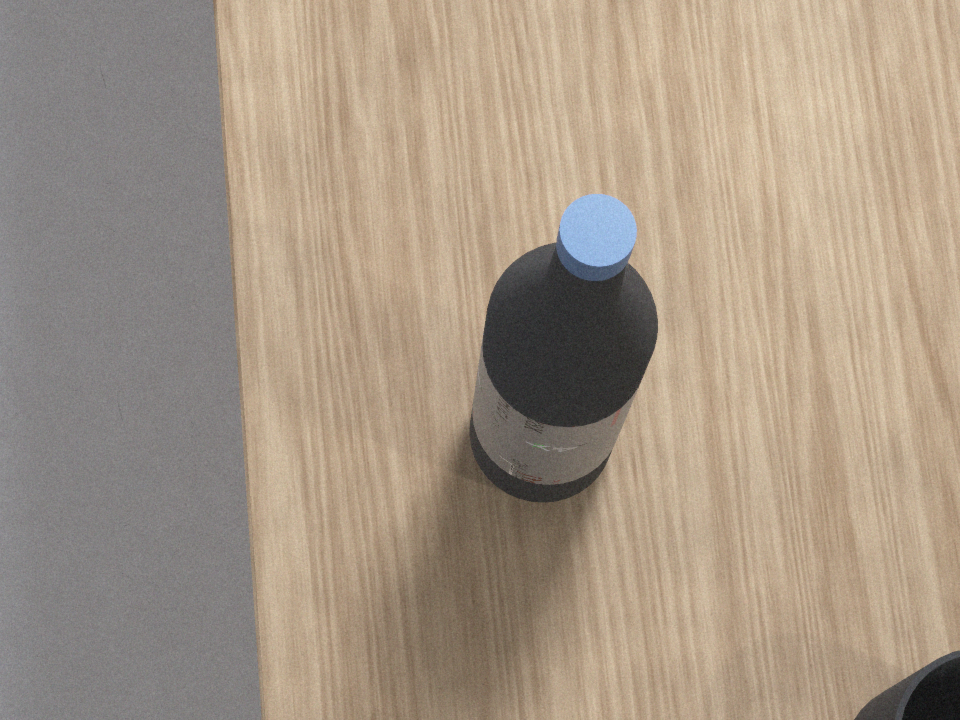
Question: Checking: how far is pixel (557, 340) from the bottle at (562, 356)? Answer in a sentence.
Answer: My estimate is 0.9 cm.

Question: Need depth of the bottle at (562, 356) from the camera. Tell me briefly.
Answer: 87.4 cm or so.

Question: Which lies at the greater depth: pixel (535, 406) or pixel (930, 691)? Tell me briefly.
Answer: Pixel (930, 691).

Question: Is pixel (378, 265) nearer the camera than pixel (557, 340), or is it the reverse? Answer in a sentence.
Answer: Pixel (557, 340) is closest.

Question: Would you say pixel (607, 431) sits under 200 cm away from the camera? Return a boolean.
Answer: True

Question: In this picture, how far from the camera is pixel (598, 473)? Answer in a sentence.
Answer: That's 106.9 cm.

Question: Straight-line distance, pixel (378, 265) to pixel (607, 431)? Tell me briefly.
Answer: Estimated: 20.1 cm.

